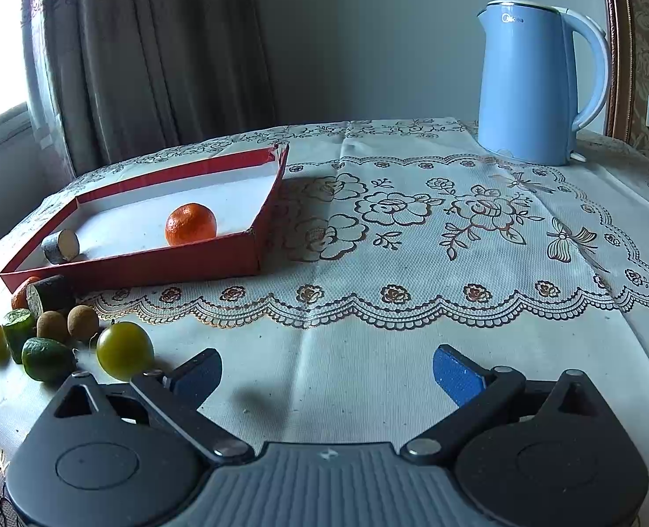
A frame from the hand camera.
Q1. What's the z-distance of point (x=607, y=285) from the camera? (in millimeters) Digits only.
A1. 174

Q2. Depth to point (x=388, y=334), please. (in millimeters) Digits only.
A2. 173

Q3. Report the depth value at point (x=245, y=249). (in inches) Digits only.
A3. 8.5

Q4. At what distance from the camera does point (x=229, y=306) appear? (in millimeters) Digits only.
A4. 204

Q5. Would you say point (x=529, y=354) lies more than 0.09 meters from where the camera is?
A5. yes

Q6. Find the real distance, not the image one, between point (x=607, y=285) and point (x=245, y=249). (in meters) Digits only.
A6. 0.264

